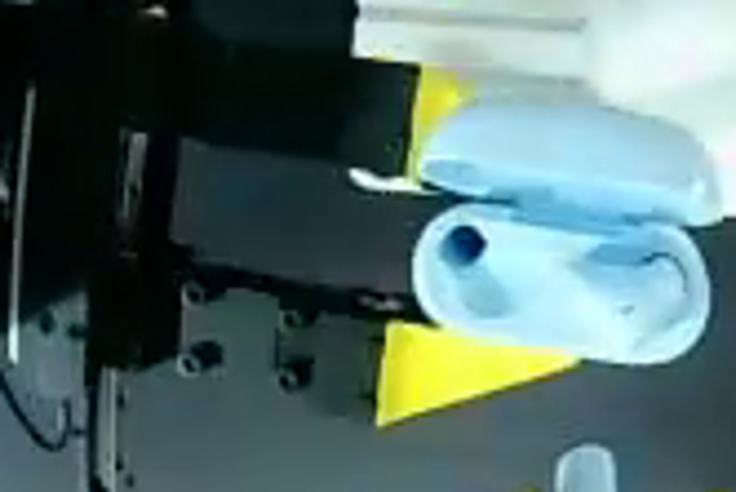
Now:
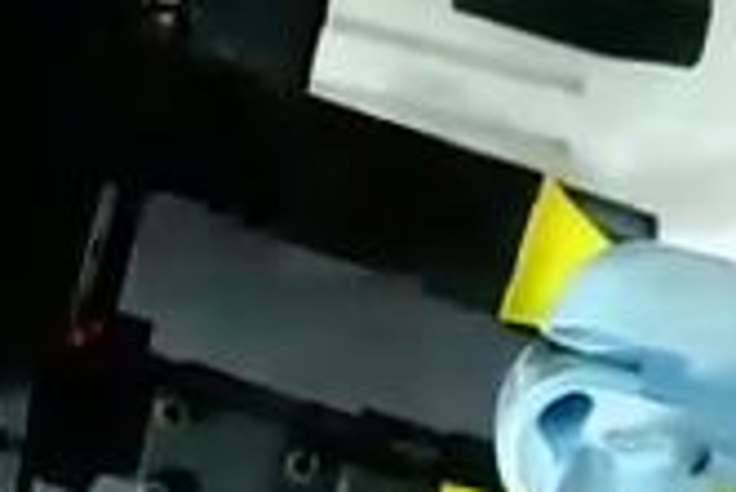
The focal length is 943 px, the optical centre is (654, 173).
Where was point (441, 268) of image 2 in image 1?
[367, 151]
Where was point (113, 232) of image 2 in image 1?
[147, 173]
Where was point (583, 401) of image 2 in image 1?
[473, 233]
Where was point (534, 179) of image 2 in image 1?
[413, 73]
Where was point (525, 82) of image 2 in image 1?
[533, 32]
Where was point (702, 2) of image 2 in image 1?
out of view
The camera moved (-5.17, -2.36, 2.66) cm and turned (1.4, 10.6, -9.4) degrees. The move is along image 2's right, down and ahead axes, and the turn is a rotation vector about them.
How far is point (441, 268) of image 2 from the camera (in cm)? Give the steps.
Same point in image 1: (367, 151)
Lens distortion: too large to triangulate
Estimated depth ~ 12.3 cm
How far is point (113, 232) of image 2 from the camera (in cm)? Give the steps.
Same point in image 1: (147, 173)
Lens distortion: too large to triangulate
Estimated depth ~ 12.3 cm
